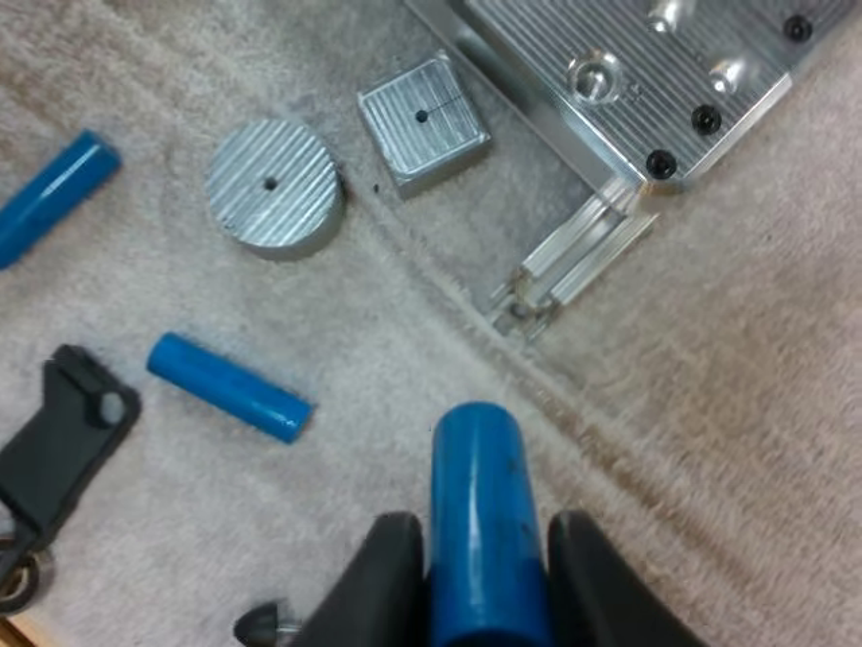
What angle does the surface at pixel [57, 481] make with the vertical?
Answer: 84°.
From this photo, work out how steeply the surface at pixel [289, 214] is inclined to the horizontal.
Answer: 2°.
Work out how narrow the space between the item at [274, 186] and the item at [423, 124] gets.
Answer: 1.7 cm.
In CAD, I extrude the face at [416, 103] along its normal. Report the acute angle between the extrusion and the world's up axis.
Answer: 3°.
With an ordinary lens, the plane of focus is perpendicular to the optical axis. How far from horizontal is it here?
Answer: 5°.
